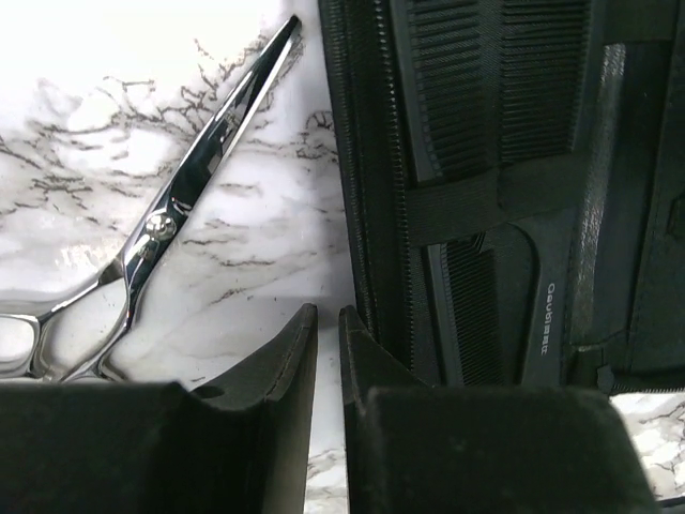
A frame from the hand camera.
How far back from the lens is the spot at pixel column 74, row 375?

Approximately 140 millimeters.

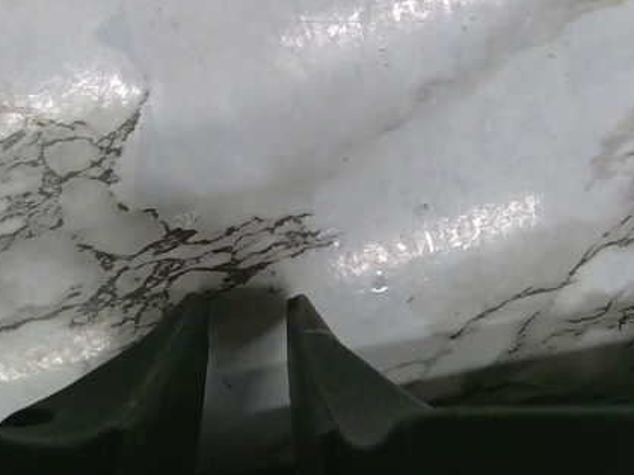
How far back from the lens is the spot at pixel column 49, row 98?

Approximately 130 millimeters.

